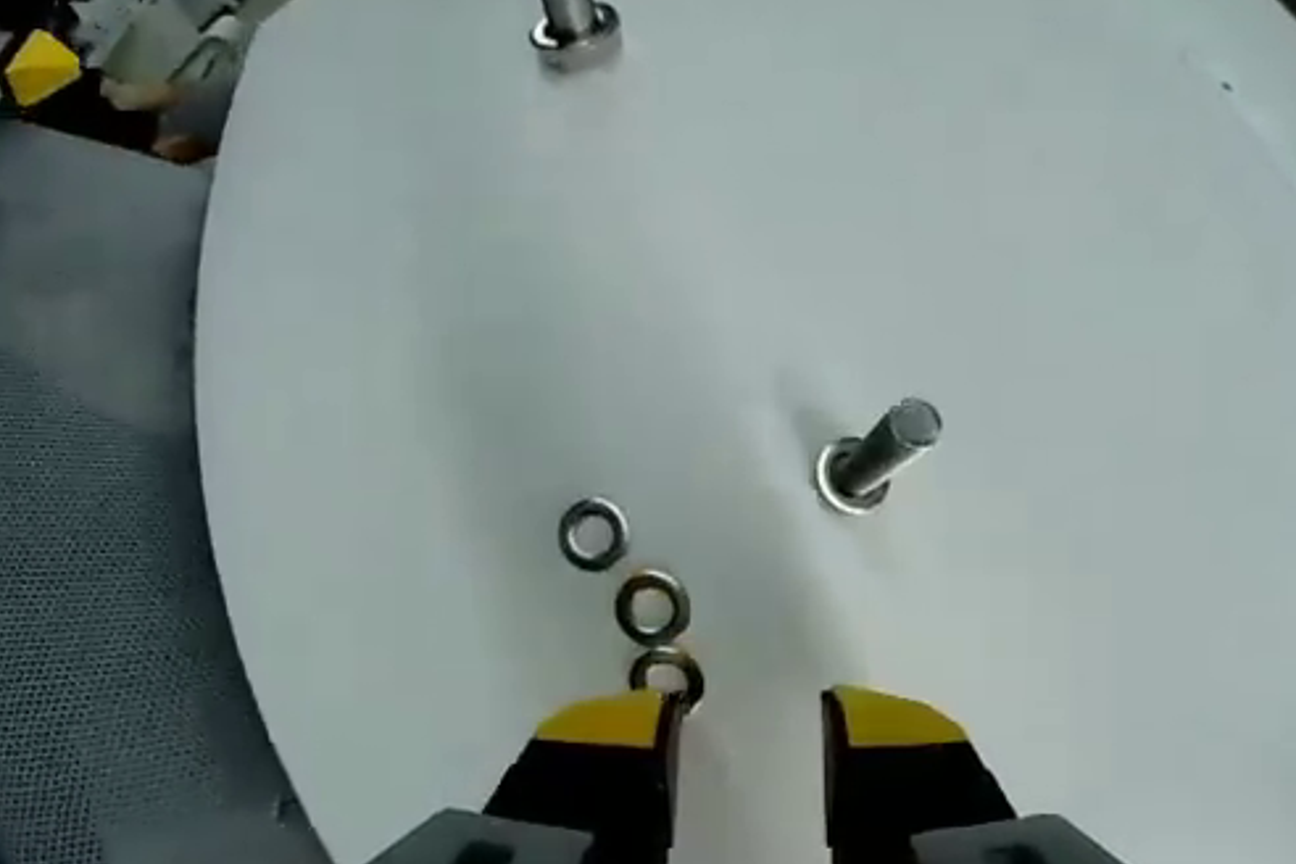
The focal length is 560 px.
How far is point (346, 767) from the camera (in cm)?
12.8
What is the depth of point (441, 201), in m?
0.17
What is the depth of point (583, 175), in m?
0.17
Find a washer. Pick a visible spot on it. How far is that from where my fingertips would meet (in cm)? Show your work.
Where the fingertips would meet: at (773, 673), depth ≈ 12.8 cm
Washer: at (594, 507), depth ≈ 14.4 cm
Ahead = object depth - fingertip depth = 14.4 - 12.8 = 1.6 cm
Right of the fingertips ≈ -4.7 cm
Down from the fingertips ≈ -3.9 cm
Straight-line distance = √(ahead² + right² + down²) = √(1.6² + (-4.7)² + (-3.9)²) = 6.3 cm
